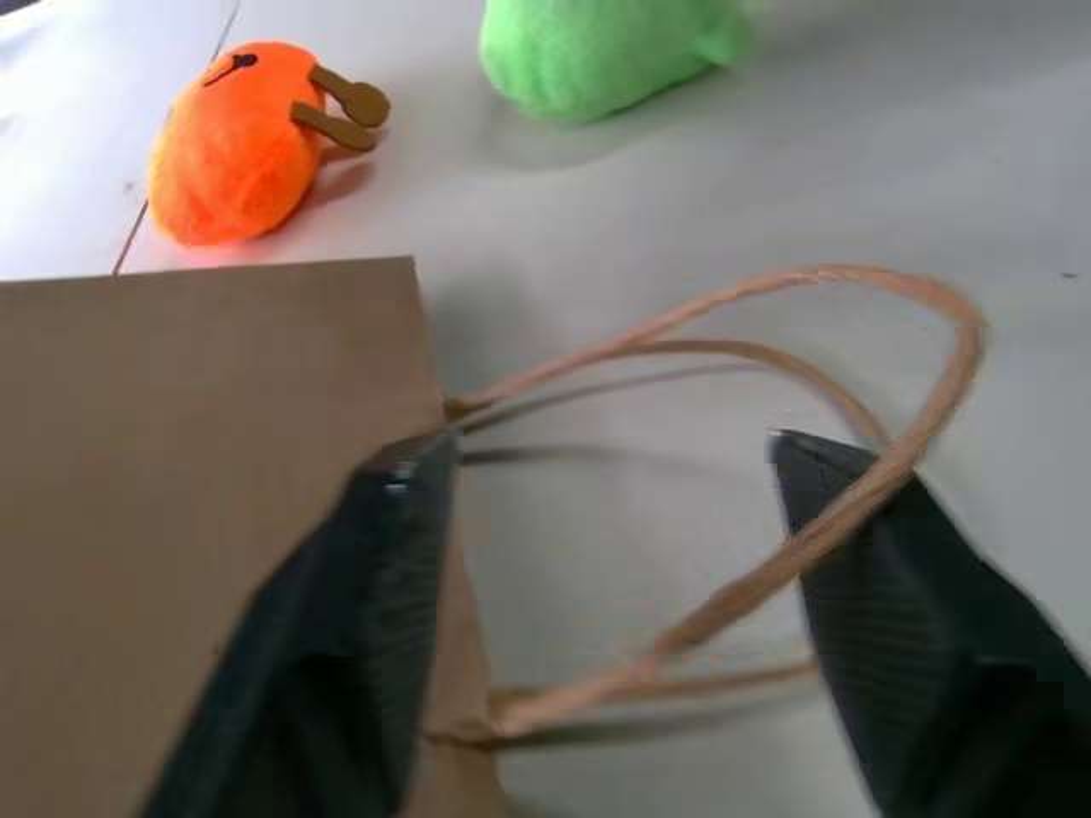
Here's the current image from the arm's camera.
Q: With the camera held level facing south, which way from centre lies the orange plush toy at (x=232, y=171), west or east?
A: East.
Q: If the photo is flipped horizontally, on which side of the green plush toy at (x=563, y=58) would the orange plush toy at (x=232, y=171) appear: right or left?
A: Right.
